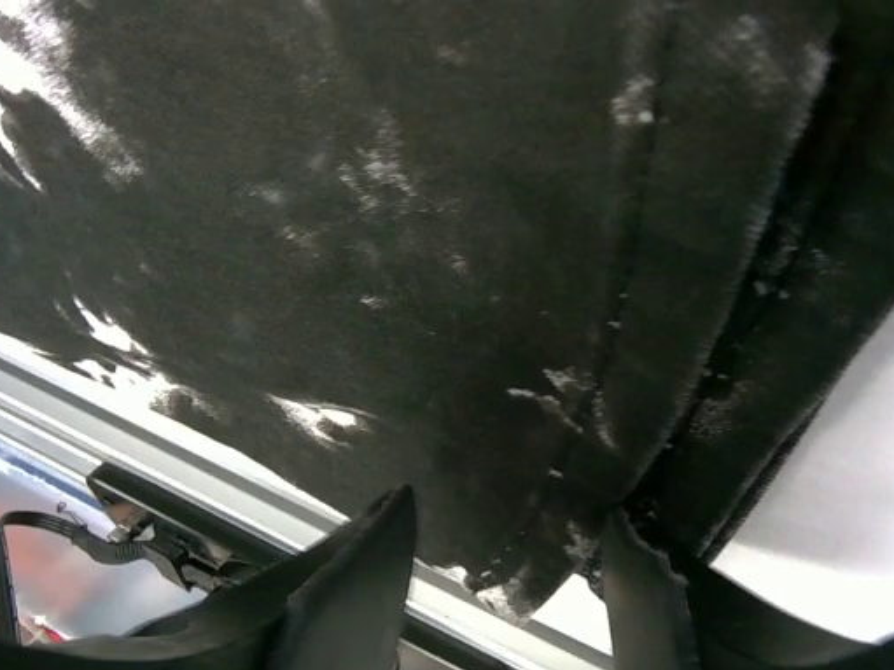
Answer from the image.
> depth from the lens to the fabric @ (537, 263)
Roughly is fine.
10 cm
